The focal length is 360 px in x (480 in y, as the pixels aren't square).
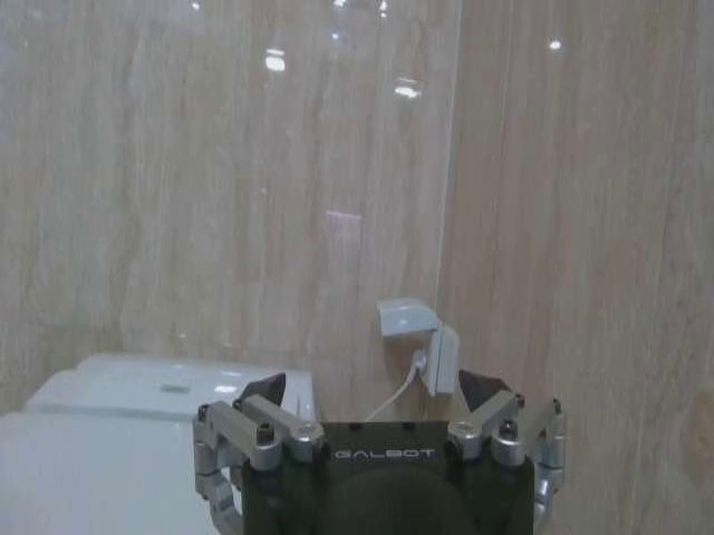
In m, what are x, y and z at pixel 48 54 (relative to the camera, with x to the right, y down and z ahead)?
(-0.616, -0.326, 0.710)

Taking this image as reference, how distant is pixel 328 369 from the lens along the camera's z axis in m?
0.76

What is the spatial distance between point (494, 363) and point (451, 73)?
509 millimetres

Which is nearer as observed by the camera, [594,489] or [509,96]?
[594,489]

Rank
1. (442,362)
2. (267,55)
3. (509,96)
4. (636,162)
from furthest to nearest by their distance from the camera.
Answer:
(267,55) → (442,362) → (509,96) → (636,162)

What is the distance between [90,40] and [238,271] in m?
0.45

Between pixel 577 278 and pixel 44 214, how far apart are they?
0.91 meters

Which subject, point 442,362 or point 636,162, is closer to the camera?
point 636,162

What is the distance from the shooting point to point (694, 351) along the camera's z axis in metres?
0.25

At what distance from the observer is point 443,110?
79.0 cm

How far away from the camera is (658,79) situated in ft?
0.97

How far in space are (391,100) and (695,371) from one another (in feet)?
2.11

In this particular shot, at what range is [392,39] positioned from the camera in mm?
781

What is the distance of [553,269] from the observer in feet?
1.33

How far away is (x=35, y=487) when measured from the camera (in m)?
0.37

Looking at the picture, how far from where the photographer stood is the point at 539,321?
1.386ft

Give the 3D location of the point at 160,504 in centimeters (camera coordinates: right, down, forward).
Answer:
(-20.7, 17.7, 37.1)

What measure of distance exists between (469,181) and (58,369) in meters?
0.84

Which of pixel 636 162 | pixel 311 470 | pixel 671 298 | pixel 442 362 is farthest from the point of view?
pixel 442 362

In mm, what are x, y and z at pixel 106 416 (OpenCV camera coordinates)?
(-329, 137, 465)

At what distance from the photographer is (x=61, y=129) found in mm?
709

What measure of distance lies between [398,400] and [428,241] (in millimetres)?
263
